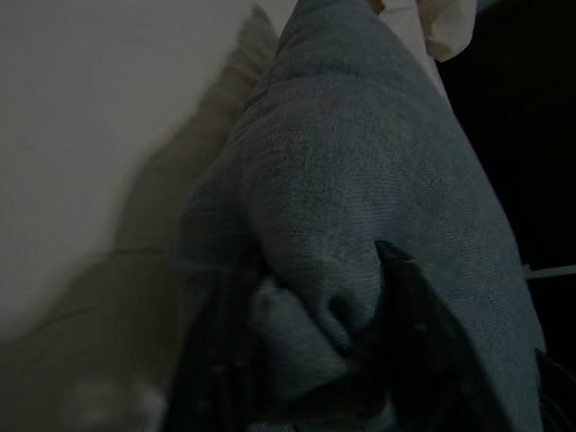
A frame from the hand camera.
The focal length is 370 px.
- Verify: the surface at 348,136 has smaller depth from the camera than the surface at 335,90.
- Yes
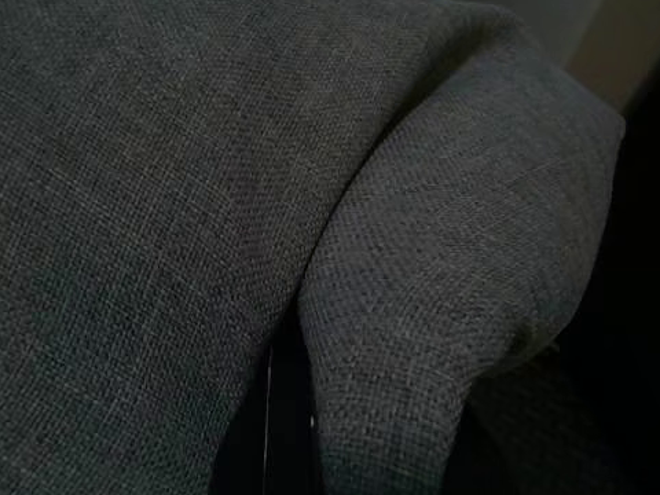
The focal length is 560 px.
- Verify: the surface at 609,121 has smaller depth from the camera than the surface at 402,392.
- No
